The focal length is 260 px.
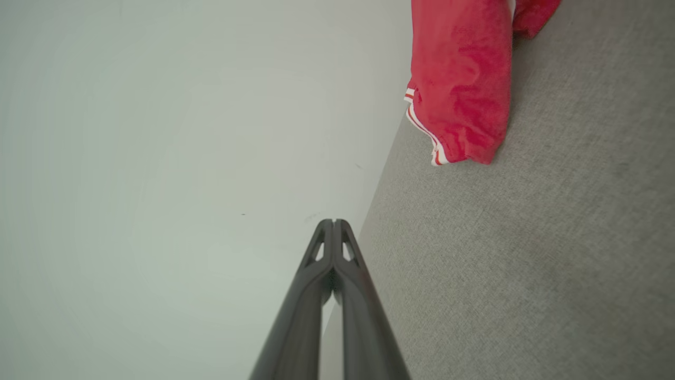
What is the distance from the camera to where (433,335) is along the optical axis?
0.673 feet

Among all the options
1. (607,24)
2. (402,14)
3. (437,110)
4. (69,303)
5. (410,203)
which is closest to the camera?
(607,24)

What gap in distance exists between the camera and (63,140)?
52.7 cm

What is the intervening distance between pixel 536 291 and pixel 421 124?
0.491 feet

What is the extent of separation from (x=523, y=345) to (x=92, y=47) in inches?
29.69

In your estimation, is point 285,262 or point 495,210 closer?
point 495,210

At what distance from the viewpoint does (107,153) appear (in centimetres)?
55.3

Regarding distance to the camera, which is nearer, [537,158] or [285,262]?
[537,158]

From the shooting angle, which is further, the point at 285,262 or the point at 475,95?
the point at 285,262

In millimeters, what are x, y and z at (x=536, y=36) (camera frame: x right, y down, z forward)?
(134, -117, 168)

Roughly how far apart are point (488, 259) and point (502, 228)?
22mm

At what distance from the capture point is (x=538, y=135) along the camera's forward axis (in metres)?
0.153

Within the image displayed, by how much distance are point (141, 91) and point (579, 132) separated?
26.52 inches

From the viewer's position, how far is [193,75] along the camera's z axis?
19.89 inches

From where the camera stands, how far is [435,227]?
23.3 centimetres

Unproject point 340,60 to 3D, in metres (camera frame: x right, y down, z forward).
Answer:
(0.005, -0.294, 0.511)

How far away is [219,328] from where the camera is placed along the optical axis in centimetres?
80.7

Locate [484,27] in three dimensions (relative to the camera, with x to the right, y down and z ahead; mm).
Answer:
(87, -107, 149)

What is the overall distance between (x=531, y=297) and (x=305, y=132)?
513 mm

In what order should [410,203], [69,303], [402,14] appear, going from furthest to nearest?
[69,303], [402,14], [410,203]

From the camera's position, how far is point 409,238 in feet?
0.914

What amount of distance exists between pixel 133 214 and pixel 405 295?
0.674m

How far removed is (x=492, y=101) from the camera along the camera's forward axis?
0.546 feet
